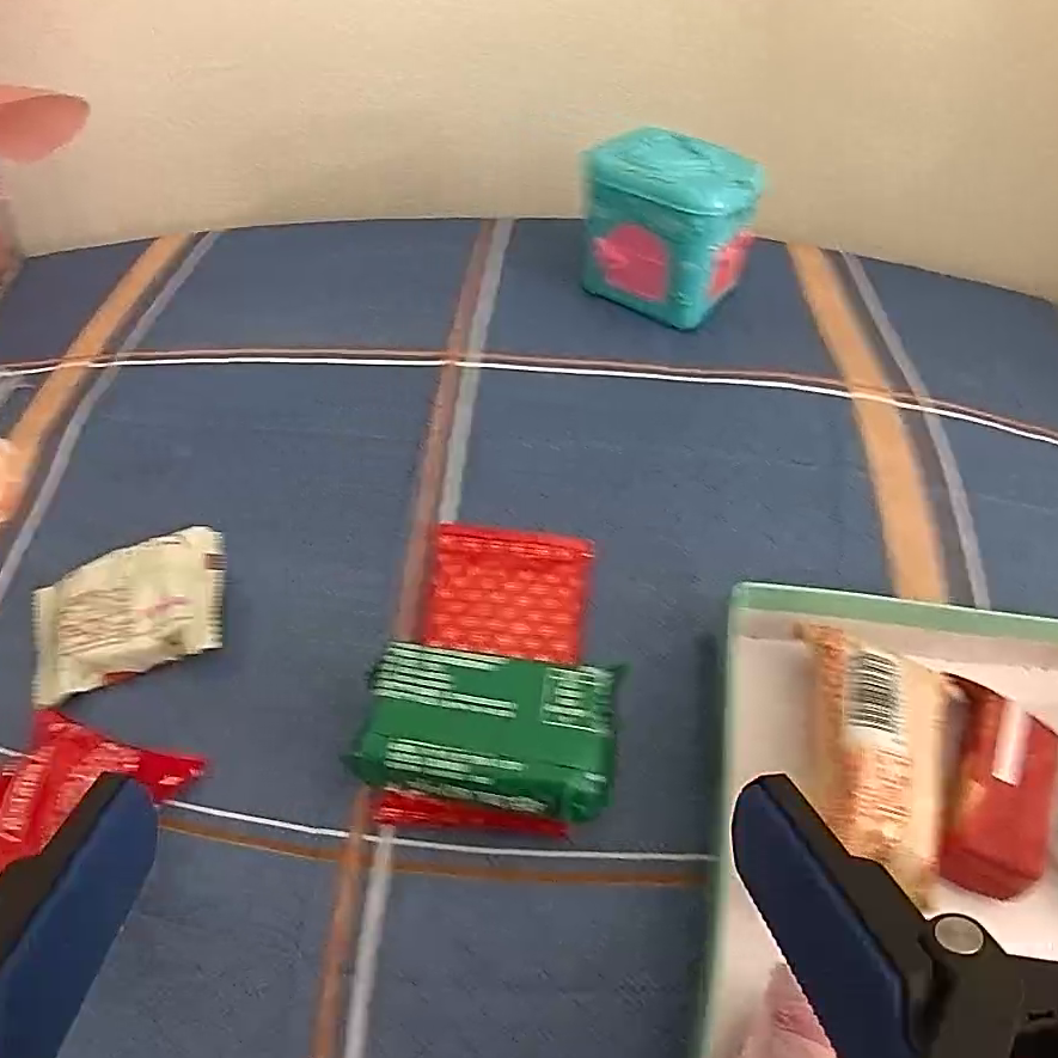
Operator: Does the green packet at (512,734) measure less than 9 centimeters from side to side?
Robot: Yep.
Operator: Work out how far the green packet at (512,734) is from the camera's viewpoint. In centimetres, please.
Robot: The camera is 21 centimeters from the green packet at (512,734).
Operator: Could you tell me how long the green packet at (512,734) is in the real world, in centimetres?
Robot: Approximately 7 centimeters.
